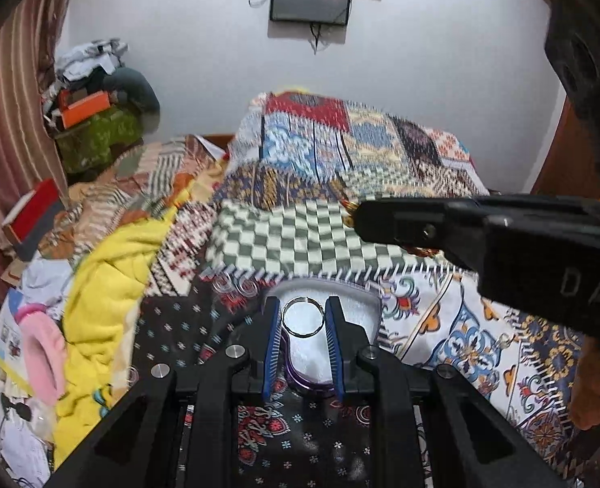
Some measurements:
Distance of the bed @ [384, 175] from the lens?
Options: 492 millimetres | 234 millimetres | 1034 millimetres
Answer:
492 millimetres
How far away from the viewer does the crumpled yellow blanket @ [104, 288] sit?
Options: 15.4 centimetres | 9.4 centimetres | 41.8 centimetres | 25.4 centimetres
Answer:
25.4 centimetres
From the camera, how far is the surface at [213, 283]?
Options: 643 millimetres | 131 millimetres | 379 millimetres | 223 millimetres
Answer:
223 millimetres
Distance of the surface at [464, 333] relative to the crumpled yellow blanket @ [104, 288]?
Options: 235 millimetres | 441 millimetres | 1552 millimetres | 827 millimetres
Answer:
441 millimetres
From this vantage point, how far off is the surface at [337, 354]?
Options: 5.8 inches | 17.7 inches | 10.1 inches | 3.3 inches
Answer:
3.3 inches
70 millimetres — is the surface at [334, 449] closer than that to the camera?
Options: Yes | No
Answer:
No
